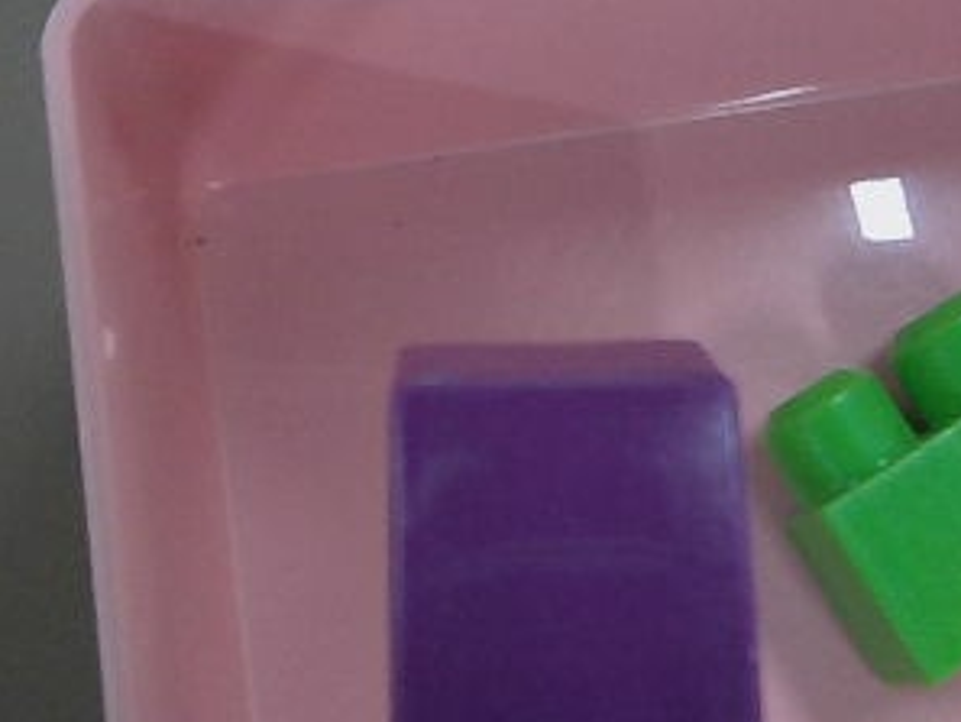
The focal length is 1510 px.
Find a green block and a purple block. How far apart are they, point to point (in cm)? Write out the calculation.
Green block: at (946, 535), depth ≈ 28.8 cm
Purple block: at (577, 704), depth ≈ 11.5 cm
Gap in the image plane ≈ 8.7 cm
Depth gap = 28.8 - 11.5 = 17.3 cm
Total distance = √(gap in the image plane² + depth gap²) = √(8.7² + 17.3²) = 19.4 cm
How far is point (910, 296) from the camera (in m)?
0.33
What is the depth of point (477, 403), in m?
0.12
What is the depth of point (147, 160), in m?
0.29
